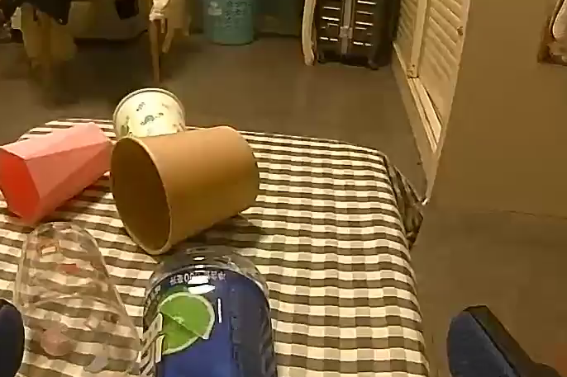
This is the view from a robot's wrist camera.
Q1. Please state how far the white paper cup near (148, 112) has to travel left/right, up/down and forward/back, in directions relative to the camera, to get to the brown paper cup near (180, 182).
A1. 0.041 m right / 0.058 m down / 0.109 m back

Q2. Does the brown paper cup near (180, 182) have a width larger than 0.1 m? Reply YES or NO.
A2. NO

